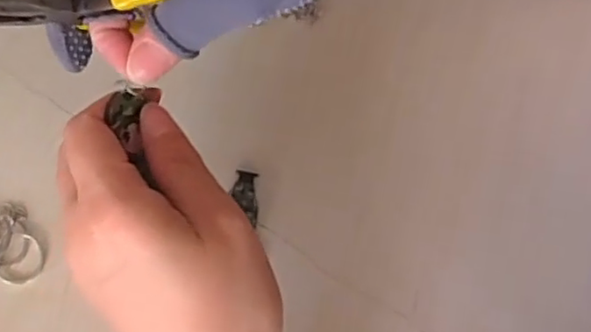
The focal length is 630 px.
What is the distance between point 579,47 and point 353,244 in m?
0.143

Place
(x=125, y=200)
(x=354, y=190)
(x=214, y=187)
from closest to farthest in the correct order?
(x=125, y=200)
(x=214, y=187)
(x=354, y=190)

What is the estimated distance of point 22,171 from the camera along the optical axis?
0.966 feet

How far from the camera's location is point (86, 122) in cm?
21.4

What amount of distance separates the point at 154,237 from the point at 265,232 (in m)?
0.112

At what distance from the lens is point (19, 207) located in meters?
0.288

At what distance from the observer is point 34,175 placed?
0.295m

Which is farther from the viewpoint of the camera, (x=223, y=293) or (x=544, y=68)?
(x=544, y=68)

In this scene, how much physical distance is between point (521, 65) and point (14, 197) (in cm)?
25.4

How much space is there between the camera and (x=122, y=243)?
0.643 ft

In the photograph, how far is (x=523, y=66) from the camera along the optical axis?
0.328m

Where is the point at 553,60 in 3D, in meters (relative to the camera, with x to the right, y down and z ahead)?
(0.119, -0.051, 0.329)

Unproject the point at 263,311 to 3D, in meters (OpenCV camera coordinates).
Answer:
(-0.012, 0.047, 0.207)

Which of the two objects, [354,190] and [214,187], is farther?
[354,190]

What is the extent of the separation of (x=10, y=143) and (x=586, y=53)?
284mm

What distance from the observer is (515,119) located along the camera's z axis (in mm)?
328

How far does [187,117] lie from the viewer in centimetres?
30.4

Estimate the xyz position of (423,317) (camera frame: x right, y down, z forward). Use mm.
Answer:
(55, 68, 301)

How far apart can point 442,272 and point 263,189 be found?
9.0cm

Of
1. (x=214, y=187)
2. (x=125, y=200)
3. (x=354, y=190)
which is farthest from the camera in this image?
(x=354, y=190)

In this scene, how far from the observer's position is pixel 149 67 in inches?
8.75

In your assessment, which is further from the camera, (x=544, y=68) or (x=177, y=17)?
(x=544, y=68)

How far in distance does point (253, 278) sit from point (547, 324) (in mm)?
160
